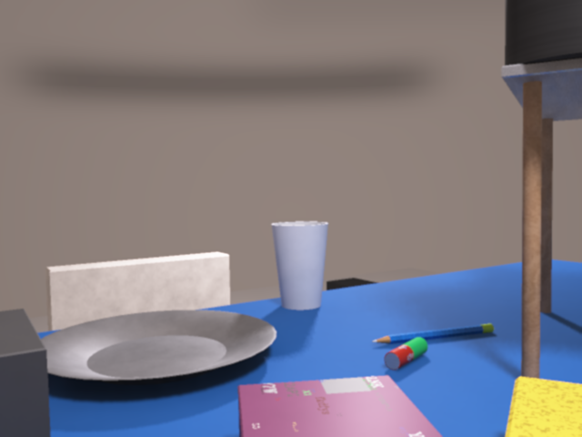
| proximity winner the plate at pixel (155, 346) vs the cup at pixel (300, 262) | the plate |
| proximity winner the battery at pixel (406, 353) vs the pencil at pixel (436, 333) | the battery |
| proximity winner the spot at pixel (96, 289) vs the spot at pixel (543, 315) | the spot at pixel (543, 315) |
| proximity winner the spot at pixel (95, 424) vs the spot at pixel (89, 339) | the spot at pixel (95, 424) |
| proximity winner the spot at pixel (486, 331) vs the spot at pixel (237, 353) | the spot at pixel (237, 353) |
